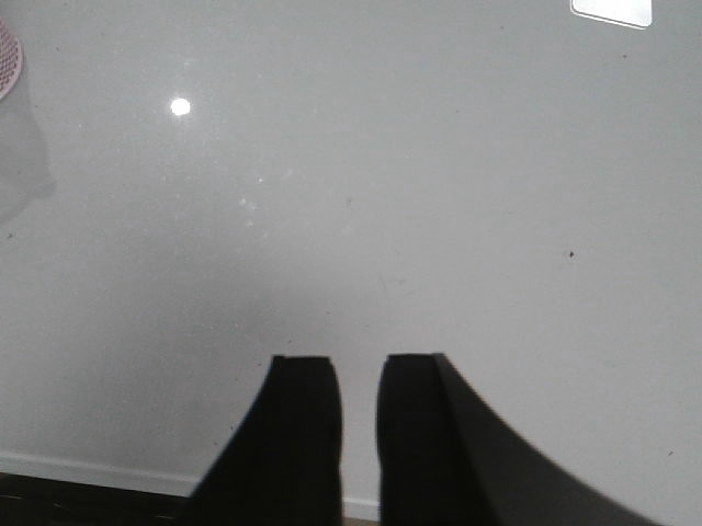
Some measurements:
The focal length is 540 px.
1. Of the spot at (471, 63) and the spot at (98, 435), which one is farther from the camera?
spot at (471, 63)
2. Which is closer: the spot at (578, 488), the spot at (136, 479)?
spot at (578, 488)
3. Tell me the distance between the camera and the spot at (683, 150). I need it in metres.
0.397
